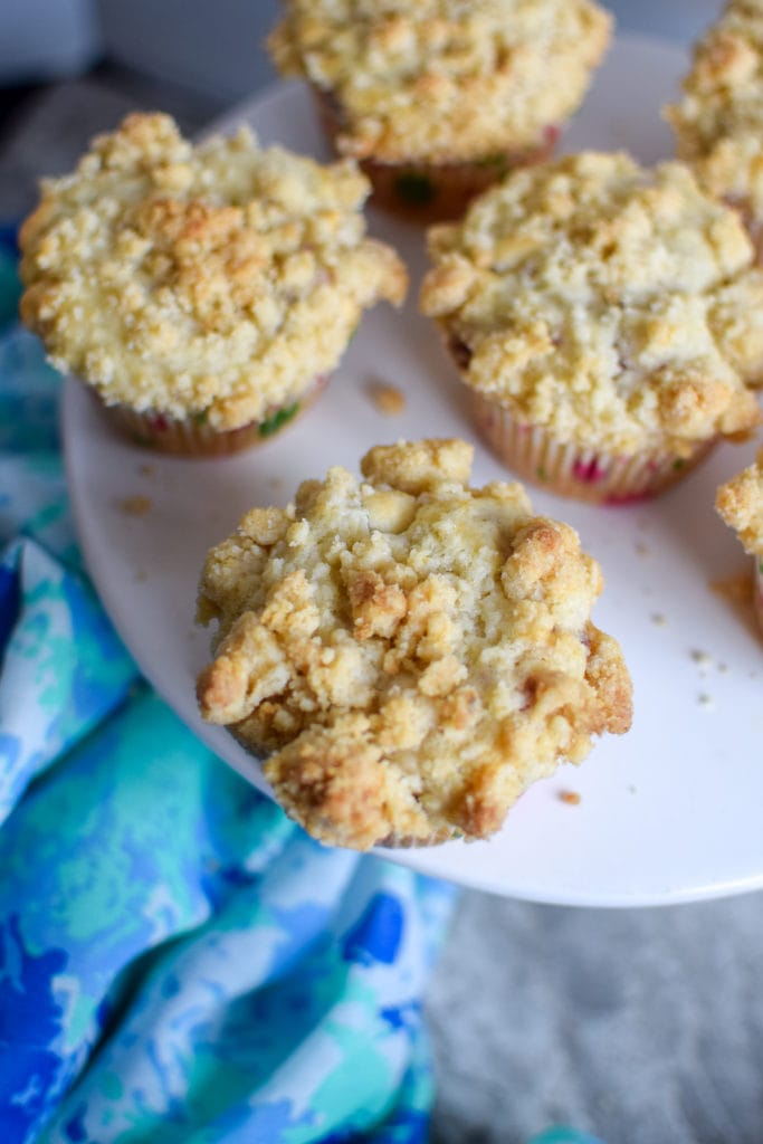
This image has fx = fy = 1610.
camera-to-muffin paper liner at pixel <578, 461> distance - 35.8 cm
